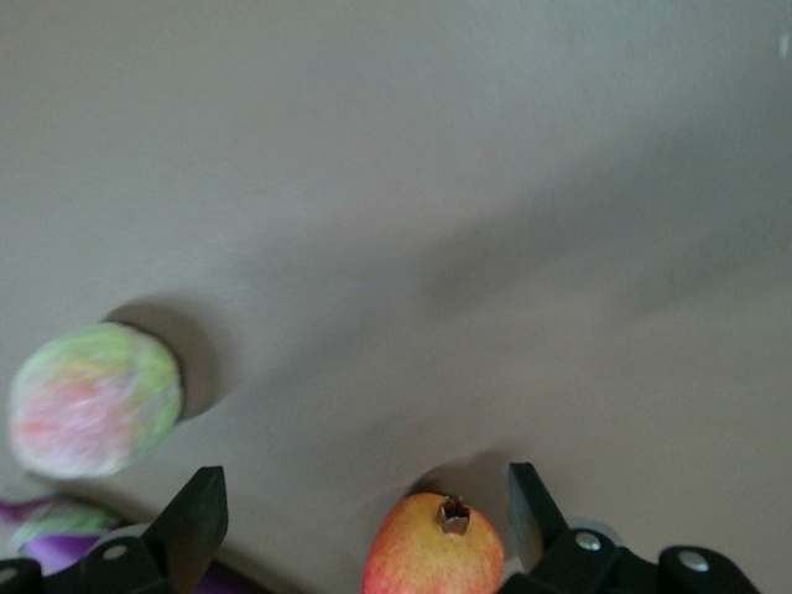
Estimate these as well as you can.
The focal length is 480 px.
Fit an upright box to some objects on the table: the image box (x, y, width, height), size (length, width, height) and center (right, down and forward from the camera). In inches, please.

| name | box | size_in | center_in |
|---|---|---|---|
| pink green fuzzy ball | [9, 322, 173, 156] | [2.8, 2.2, 2.6] | [-5.8, 1.9, 9.7] |

